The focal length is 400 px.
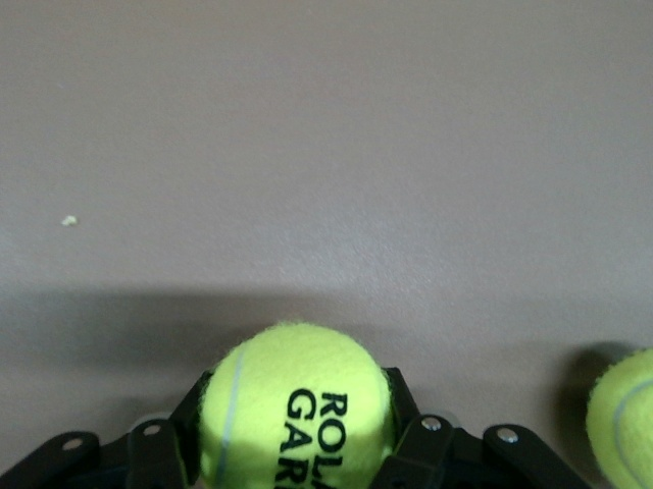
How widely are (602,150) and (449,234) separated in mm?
95

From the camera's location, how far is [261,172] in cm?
17.7

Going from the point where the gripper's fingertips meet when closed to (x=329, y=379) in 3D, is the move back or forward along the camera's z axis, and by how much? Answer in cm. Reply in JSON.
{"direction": "back", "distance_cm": 4.3}

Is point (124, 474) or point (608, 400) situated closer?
point (124, 474)

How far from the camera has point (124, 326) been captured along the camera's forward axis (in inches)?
6.36

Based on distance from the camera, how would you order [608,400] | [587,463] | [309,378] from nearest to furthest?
1. [309,378]
2. [608,400]
3. [587,463]

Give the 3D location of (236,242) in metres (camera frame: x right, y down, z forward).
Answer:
(-0.040, -0.001, 0.171)

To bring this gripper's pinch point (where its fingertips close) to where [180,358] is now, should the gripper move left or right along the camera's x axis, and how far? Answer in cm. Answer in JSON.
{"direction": "left", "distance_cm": 5.1}

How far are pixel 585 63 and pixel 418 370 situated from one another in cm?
18.0

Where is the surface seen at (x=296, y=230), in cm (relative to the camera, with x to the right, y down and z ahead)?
(-1.4, -0.7, 17.5)

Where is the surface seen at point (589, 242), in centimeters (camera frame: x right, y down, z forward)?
(12.7, -0.2, 19.0)

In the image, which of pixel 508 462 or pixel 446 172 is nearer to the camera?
pixel 508 462

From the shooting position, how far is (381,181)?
183 mm

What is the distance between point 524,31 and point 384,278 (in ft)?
0.494

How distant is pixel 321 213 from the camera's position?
178mm

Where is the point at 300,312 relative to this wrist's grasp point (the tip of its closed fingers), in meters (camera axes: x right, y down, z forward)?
(-0.001, -0.031, 0.006)

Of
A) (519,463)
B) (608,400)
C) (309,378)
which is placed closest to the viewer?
(519,463)

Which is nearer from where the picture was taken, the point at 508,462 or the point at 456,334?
the point at 508,462

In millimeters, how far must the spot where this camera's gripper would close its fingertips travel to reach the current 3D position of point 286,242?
62

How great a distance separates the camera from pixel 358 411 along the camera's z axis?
11.8cm

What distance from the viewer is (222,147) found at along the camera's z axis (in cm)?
17.7

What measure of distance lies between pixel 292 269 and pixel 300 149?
0.055m

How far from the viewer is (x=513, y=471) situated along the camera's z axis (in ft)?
0.309

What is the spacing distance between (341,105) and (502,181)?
86 millimetres

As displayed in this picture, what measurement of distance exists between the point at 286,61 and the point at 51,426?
184 mm

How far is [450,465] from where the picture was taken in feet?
0.324

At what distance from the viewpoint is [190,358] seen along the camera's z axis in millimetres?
163
